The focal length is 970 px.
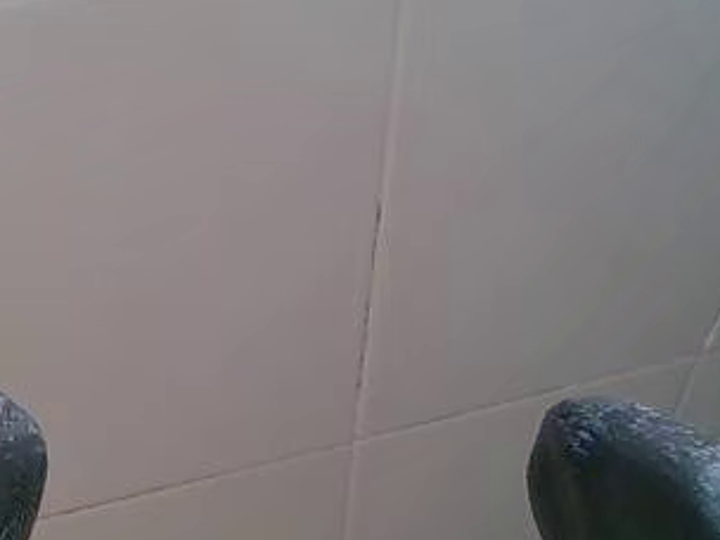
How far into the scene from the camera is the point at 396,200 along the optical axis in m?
0.365

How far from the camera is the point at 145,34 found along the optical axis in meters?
0.281

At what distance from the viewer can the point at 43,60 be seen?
0.274 meters

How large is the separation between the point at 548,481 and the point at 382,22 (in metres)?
0.234

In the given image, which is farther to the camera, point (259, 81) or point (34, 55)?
point (259, 81)

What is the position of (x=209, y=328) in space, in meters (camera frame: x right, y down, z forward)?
(-0.059, 0.023, 0.373)

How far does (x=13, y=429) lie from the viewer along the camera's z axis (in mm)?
87

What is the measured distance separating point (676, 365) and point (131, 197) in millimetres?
314

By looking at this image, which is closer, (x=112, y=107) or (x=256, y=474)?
(x=112, y=107)

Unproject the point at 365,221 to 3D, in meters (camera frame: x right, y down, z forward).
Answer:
(0.001, -0.018, 0.366)

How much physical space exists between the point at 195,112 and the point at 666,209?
218mm

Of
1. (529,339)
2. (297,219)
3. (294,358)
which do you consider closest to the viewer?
(297,219)

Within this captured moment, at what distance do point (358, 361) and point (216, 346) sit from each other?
0.069 m

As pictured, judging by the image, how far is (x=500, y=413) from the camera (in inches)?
19.14

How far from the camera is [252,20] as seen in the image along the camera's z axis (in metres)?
0.292

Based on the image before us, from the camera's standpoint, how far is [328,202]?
35.3cm

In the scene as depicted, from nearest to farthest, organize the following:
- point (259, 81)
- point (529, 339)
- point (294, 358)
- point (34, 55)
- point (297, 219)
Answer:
point (34, 55) → point (259, 81) → point (297, 219) → point (294, 358) → point (529, 339)

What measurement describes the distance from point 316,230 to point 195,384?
0.282ft

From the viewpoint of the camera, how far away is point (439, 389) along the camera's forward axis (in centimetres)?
45.4

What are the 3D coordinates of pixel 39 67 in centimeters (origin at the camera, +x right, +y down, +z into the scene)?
(-9.4, -5.9, 27.4)

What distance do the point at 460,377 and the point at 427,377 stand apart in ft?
0.060

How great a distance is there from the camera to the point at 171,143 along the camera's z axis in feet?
1.017

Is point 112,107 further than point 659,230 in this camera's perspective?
No
